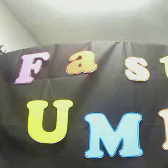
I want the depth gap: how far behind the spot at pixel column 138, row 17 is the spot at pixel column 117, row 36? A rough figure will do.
Roughly 0.40 meters.
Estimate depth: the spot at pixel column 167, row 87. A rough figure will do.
0.86 meters from the camera.
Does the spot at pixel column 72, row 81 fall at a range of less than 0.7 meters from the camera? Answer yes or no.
no
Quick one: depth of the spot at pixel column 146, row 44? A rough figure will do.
Somewhere near 1.09 meters.
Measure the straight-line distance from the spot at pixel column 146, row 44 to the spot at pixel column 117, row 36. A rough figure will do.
Somewhere around 1.13 meters.
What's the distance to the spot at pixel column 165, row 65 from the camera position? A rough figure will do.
The spot at pixel column 165, row 65 sits about 0.95 meters away.
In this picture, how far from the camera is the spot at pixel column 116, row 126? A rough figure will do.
The depth is 0.76 meters.
